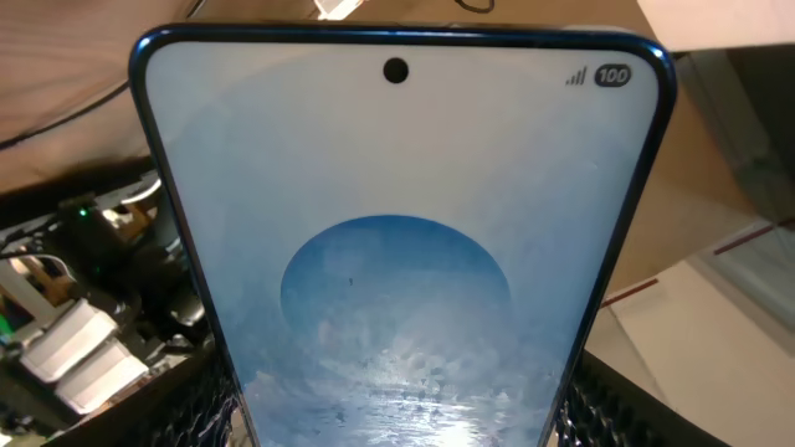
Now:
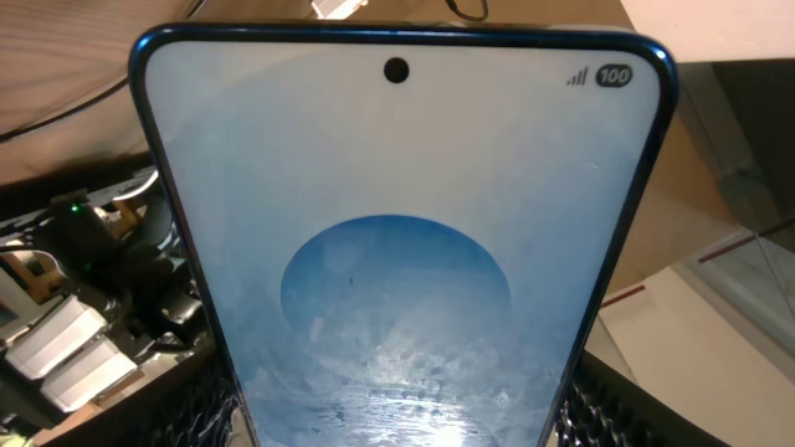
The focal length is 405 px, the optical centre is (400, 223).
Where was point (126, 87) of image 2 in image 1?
[127, 90]
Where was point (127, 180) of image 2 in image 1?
[134, 183]
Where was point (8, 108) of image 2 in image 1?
[11, 113]
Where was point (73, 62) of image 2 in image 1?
[74, 66]
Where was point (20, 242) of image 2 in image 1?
[29, 247]
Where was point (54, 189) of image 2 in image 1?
[62, 193]
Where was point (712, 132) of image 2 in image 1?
[727, 120]
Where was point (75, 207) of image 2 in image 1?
[83, 211]
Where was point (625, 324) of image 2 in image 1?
[638, 318]
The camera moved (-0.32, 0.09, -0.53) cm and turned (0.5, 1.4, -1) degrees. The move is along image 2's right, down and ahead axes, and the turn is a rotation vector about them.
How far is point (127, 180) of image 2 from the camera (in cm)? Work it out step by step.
Same point in image 1: (134, 183)
Lens distortion: small
Without the rotation = (134, 183) rotated by (-0.5, -1.4, 1) degrees = (121, 181)
Shift in x = 121 - 127 = -6 px, too small to triangulate
Estimated depth: about 52.0 cm
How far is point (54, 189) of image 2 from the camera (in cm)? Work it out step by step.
Same point in image 1: (62, 193)
Lens distortion: small
Without the rotation = (62, 193) rotated by (-0.5, -1.4, 1) degrees = (46, 190)
Shift in x = 46 - 54 = -8 px, too small to triangulate
Estimated depth: about 43.2 cm
